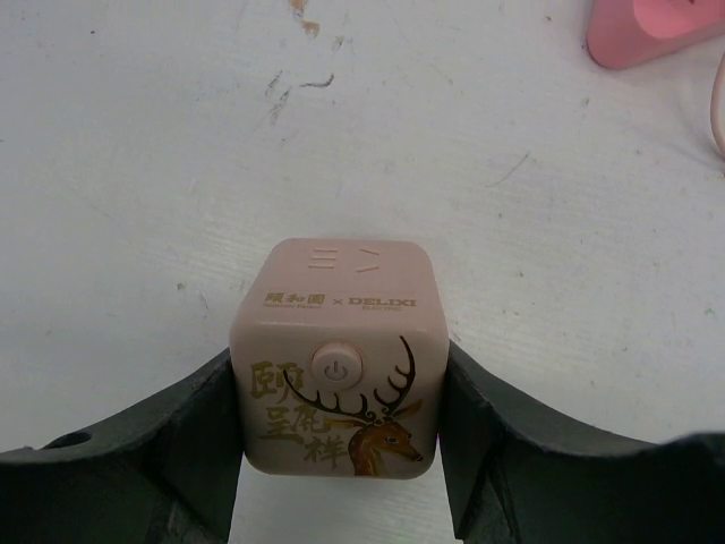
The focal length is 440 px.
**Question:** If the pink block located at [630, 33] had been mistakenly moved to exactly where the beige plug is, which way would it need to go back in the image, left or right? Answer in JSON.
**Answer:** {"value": "right"}

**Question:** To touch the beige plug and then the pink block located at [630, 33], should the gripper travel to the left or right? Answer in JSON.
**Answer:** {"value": "right"}

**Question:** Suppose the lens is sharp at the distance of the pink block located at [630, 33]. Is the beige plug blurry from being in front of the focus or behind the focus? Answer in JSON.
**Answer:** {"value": "in front of the focus"}

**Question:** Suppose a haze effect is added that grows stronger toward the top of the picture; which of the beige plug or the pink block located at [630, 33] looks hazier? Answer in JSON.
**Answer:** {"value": "the pink block"}

